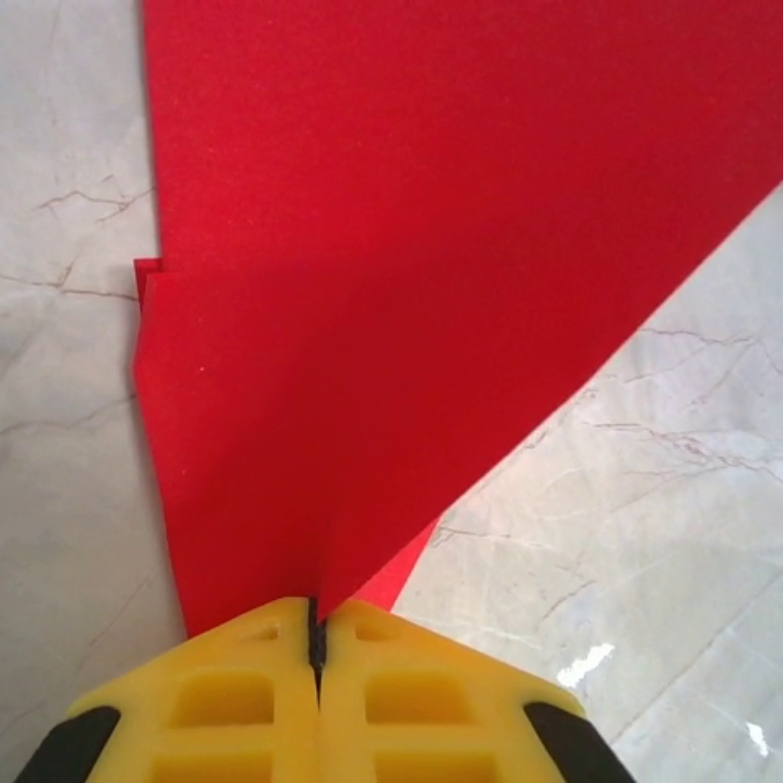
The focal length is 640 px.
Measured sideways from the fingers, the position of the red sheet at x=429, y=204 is two centimetres to the right.
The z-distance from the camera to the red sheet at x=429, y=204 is eleven centimetres.
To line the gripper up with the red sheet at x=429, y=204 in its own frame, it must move five centimetres up.
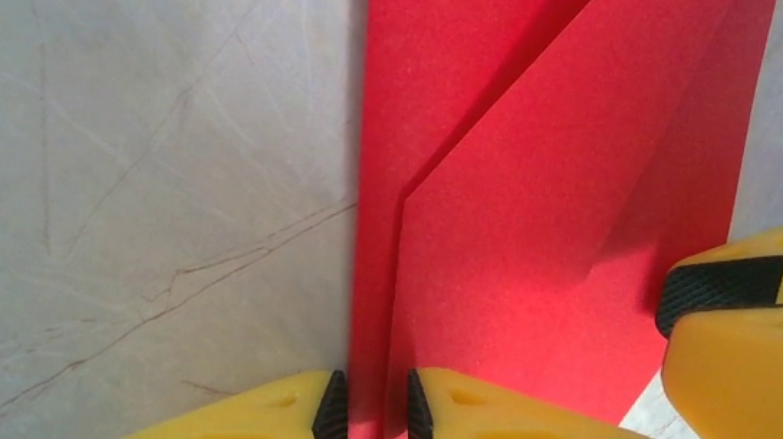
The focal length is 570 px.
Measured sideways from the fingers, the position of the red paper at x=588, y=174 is four centimetres to the right.
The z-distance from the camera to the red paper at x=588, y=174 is ten centimetres.
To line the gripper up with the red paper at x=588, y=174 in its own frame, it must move three centimetres up.
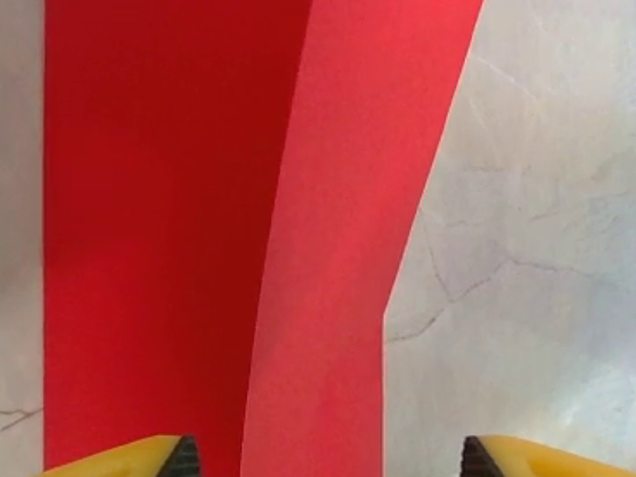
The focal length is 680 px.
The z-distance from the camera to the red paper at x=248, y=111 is thirteen centimetres.
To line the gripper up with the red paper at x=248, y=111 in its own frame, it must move three centimetres up.
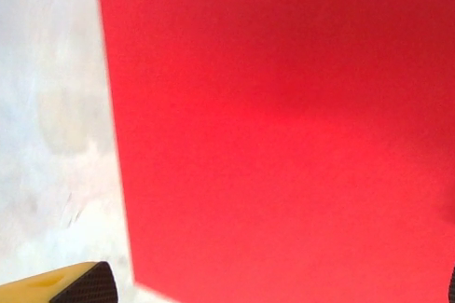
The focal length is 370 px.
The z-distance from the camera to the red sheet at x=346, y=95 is eleven centimetres.
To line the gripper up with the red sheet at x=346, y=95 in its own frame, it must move four centimetres up.
